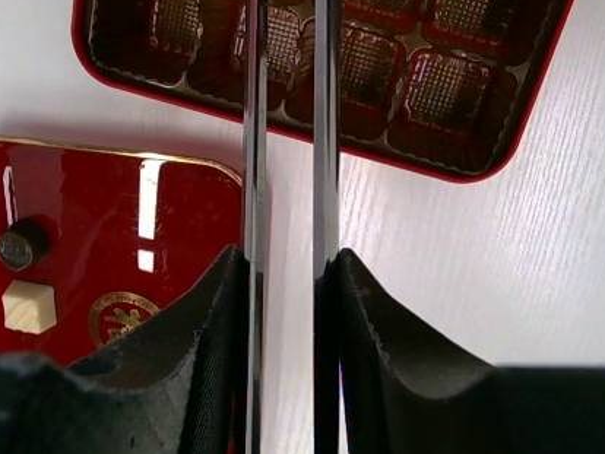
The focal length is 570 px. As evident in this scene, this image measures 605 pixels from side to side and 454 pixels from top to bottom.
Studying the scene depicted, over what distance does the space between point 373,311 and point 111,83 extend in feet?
0.56

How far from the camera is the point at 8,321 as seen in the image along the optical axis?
1.117ft

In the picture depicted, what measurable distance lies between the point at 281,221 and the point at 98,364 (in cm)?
22.9

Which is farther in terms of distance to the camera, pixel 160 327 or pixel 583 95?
pixel 583 95

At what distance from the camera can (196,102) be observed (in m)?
0.23

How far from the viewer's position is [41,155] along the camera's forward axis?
0.31 meters

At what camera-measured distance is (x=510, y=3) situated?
0.775 feet

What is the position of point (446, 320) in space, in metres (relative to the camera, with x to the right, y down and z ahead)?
(0.076, 0.049, 0.306)

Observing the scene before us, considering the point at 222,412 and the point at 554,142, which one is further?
the point at 554,142

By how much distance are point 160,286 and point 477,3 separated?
22.2 centimetres

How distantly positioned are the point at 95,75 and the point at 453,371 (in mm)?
201

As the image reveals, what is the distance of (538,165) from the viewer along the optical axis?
26.6 cm

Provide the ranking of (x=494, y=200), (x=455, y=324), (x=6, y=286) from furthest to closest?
(x=6, y=286) > (x=455, y=324) > (x=494, y=200)

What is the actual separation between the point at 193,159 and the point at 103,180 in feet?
0.21

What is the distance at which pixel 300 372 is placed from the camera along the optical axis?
338 millimetres

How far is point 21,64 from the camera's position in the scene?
11.59 inches

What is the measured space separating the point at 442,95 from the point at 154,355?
210 millimetres

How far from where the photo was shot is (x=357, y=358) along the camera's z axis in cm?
8.4

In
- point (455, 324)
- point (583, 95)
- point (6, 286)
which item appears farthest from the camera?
point (6, 286)

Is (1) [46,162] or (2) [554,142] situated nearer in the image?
(2) [554,142]

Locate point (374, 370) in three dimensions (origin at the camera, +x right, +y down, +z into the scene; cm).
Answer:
(0.9, 1.8, 7.5)

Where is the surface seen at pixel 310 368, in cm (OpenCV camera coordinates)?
(0.5, 8.1, 33.6)

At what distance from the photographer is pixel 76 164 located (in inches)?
12.13
